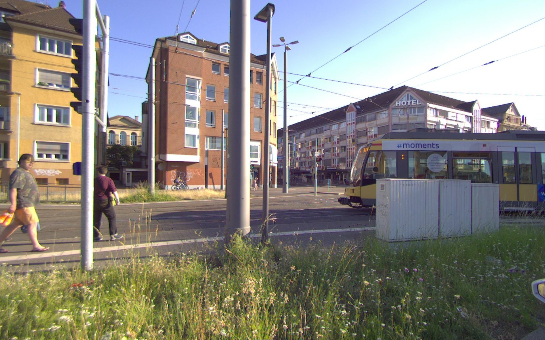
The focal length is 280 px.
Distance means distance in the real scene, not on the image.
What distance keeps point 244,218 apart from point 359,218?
12.7ft

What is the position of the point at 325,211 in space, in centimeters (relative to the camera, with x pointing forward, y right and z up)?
(1139, 206, -155)

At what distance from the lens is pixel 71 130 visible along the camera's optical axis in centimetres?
2752

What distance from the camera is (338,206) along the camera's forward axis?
13.0 m

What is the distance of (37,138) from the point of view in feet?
86.0

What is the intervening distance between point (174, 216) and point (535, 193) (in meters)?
14.1

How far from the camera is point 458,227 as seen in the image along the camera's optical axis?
5422mm

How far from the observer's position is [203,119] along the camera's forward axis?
35.5m

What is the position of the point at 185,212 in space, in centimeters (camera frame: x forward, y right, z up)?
(1041, -333, -146)

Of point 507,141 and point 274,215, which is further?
point 507,141

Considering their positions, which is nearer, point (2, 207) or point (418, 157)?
point (2, 207)

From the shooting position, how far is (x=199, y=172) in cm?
3525

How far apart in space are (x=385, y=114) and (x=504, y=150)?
51.1 metres

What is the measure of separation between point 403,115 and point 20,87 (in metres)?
59.0

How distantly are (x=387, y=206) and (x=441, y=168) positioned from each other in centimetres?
787

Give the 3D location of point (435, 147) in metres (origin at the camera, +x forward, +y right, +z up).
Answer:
(11.33, 6.52, 0.96)

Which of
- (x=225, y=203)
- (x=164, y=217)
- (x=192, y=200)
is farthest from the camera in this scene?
(x=192, y=200)

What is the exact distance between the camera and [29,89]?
26.0 meters

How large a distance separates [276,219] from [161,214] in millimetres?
4332

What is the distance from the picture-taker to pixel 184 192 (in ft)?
68.1

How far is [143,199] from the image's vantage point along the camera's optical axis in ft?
52.7

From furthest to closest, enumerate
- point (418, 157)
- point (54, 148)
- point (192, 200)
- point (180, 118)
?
point (180, 118) → point (54, 148) → point (192, 200) → point (418, 157)

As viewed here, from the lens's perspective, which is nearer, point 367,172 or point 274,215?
point 274,215
